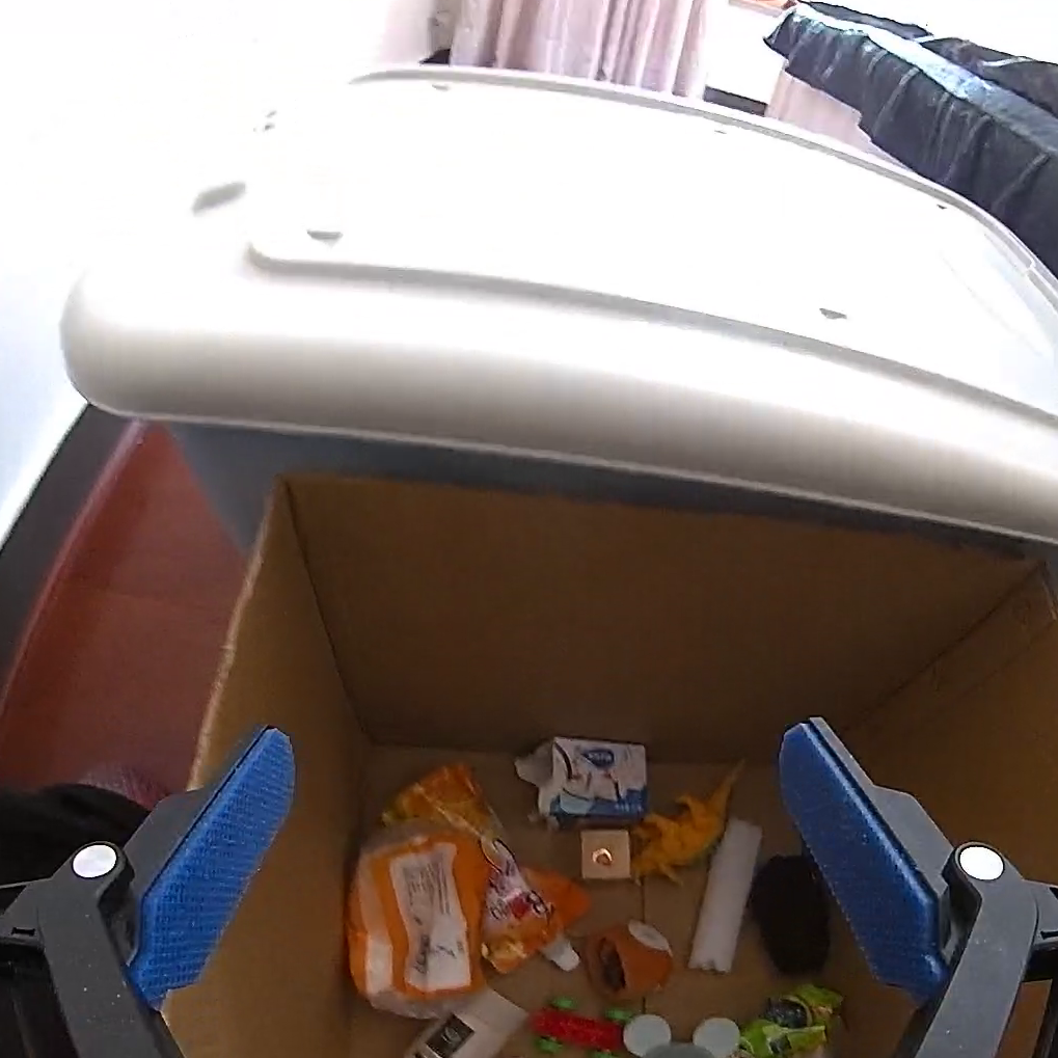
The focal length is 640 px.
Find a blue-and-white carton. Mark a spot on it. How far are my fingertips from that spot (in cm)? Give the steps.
Where the fingertips would meet: at (541, 728), depth ~ 13.1 cm
Blue-and-white carton: at (594, 777), depth ~ 42.6 cm
Ahead = object depth - fingertip depth = 42.6 - 13.1 = 29.5 cm
Right of the fingertips ~ 3.6 cm
Down from the fingertips ~ 11.4 cm
Straight-line distance = sqrt(ahead**2 + right**2 + down**2) = sqrt(29.5**2 + 3.6**2 + 11.4**2) = 31.8 cm
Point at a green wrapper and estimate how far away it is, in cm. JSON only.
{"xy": [783, 1038], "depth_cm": 34.0}
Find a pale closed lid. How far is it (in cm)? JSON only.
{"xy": [590, 299], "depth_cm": 22.6}
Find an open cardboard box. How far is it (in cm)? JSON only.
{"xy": [639, 609], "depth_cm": 28.8}
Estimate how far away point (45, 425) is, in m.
0.47
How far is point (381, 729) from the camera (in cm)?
43.1
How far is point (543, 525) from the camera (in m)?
0.24
